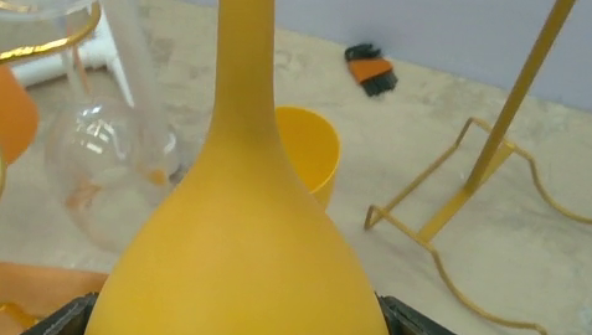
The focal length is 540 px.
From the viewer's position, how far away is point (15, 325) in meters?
0.44

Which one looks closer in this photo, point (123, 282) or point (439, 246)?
point (123, 282)

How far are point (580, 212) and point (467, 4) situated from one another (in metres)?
0.24

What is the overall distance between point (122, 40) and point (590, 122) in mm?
507

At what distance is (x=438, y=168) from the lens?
58.1cm

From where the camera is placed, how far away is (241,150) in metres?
0.09

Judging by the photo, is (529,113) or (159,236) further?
(529,113)

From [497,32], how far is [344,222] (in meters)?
0.27

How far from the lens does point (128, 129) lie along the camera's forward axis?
0.974ft

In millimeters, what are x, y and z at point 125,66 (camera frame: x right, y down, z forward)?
(-140, -83, 434)

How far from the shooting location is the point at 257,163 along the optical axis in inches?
3.64

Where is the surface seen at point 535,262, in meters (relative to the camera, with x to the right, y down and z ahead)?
(0.222, 0.089, 0.520)

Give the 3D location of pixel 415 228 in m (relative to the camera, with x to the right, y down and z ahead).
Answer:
(0.115, 0.060, 0.537)

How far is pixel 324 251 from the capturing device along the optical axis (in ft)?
0.32

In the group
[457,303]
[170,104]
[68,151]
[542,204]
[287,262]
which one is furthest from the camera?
[170,104]

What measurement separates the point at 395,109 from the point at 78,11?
1.505ft

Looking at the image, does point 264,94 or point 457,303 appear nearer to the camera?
point 264,94

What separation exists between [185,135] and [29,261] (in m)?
0.21

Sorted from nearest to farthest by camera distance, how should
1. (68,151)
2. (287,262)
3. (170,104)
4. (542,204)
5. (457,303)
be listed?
(287,262)
(68,151)
(457,303)
(542,204)
(170,104)

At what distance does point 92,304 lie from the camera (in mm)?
119

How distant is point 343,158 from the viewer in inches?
23.02

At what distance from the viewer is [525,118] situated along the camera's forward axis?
0.63 metres

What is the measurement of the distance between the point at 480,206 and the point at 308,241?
497 mm
